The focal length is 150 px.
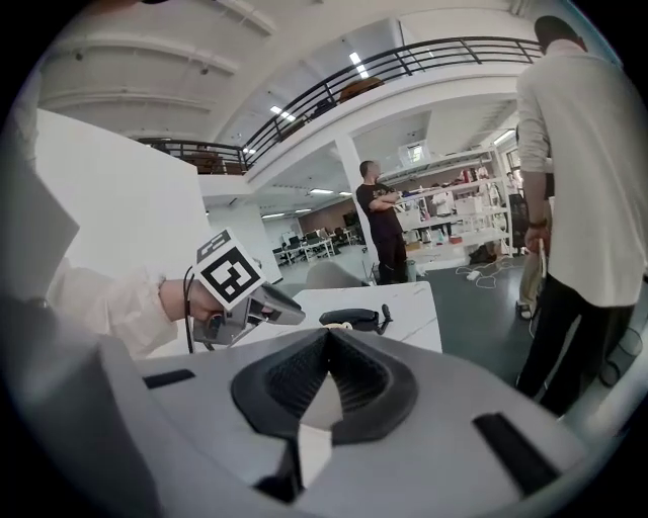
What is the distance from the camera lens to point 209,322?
18.2 cm

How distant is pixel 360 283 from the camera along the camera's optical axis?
3.563 ft

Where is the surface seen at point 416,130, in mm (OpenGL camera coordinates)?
(1836, 2651, -2401)

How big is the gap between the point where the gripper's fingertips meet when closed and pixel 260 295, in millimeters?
145

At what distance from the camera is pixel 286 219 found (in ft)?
19.19

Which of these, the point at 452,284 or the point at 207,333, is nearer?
the point at 207,333

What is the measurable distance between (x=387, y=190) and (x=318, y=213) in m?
5.12

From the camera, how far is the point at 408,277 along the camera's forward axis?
187.1cm

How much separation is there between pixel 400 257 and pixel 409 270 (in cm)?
34.1

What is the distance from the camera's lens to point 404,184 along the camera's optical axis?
18.345 ft

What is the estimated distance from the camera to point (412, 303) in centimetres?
49.0

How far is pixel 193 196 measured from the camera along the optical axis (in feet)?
3.51

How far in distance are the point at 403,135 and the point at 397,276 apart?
312.4 centimetres

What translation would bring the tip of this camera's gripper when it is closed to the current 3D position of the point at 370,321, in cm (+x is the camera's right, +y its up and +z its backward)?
(12.6, -13.8, -31.1)

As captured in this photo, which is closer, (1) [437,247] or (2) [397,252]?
(2) [397,252]

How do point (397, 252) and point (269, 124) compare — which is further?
point (269, 124)

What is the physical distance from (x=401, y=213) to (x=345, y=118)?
1.69 m

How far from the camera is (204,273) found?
0.14 metres

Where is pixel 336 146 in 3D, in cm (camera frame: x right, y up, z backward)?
(12.4, 182.8, -222.2)

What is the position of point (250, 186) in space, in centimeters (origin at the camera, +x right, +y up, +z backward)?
(-183.6, 162.2, -316.5)

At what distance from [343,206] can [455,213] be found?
4.45 meters

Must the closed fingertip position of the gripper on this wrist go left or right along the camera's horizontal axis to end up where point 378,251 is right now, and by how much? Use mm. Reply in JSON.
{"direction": "right", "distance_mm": 548}

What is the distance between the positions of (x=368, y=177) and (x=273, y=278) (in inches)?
167.55

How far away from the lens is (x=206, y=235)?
1.15m

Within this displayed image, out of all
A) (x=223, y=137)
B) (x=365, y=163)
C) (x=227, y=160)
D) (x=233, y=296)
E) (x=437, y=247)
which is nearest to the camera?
(x=233, y=296)

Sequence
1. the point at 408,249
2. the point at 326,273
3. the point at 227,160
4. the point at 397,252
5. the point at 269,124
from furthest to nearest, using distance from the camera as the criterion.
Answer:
the point at 227,160, the point at 269,124, the point at 408,249, the point at 397,252, the point at 326,273

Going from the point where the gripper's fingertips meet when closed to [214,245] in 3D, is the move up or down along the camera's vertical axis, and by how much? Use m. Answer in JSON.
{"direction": "up", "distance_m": 0.066}
